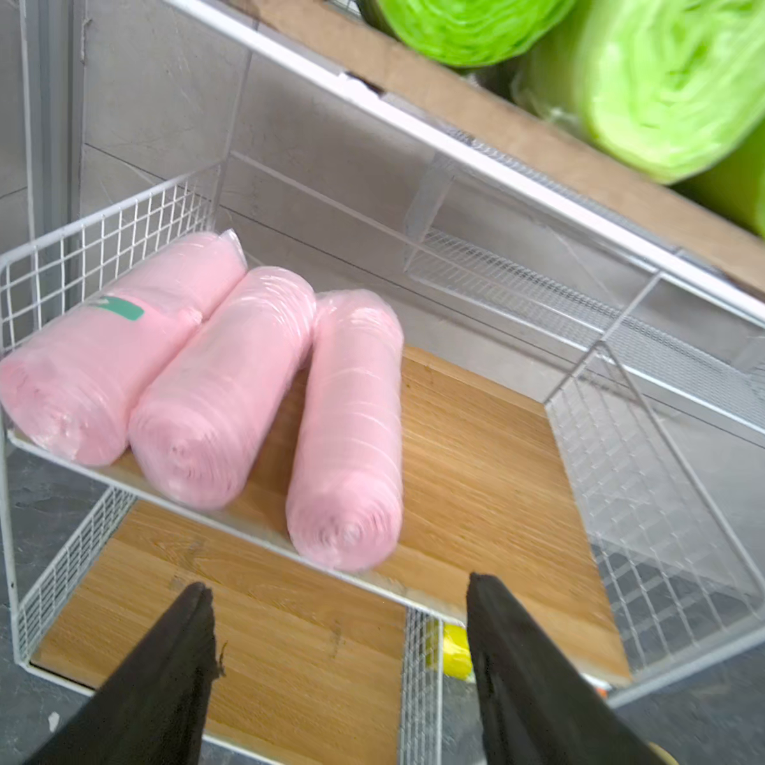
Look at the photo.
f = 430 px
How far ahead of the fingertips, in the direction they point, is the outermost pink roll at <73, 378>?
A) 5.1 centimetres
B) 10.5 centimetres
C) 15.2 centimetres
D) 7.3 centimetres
D

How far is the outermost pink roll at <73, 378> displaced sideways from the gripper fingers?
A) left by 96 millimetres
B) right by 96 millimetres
A

